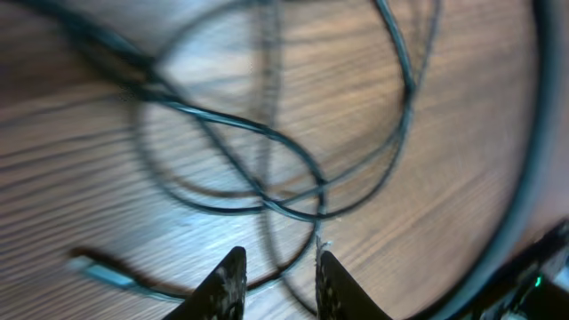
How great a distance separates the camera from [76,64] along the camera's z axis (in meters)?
0.11

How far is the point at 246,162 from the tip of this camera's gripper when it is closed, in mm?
75

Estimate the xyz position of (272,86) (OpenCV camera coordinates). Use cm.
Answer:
(-0.7, -3.8, 15.0)

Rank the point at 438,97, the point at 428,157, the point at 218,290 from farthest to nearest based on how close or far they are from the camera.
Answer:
the point at 428,157, the point at 438,97, the point at 218,290

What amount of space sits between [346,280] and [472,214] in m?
0.30

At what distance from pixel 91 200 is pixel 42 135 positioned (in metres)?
0.03

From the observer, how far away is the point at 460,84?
0.22 meters

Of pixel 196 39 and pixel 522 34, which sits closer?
pixel 196 39

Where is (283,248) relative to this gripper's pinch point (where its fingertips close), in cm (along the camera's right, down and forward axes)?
(0.0, 2.6, 10.2)

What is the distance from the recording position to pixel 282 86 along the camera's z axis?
0.15m

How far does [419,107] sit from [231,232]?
155 mm

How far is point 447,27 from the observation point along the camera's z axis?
190mm

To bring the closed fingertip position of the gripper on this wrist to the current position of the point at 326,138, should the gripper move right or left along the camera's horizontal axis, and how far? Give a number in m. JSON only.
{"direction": "right", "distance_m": 0.027}

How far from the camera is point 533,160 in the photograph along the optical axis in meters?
0.32

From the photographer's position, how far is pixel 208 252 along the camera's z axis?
0.17 metres

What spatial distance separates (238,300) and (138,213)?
0.09 metres

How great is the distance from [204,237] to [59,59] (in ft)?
0.35

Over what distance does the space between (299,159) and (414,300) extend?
256mm

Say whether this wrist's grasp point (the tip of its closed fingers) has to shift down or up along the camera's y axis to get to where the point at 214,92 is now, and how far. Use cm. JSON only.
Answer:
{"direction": "up", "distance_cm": 6.6}

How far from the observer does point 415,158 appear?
226 millimetres

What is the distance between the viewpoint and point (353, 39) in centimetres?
16.1

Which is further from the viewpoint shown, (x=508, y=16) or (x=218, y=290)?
(x=508, y=16)

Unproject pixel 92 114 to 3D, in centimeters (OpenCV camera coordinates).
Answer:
(-8.0, -1.9, 11.9)

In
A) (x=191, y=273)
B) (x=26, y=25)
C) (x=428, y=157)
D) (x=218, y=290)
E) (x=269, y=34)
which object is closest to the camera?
(x=218, y=290)

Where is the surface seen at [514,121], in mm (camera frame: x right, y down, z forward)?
(219, -38, 273)

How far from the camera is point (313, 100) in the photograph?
164 mm

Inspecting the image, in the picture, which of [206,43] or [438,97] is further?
[438,97]
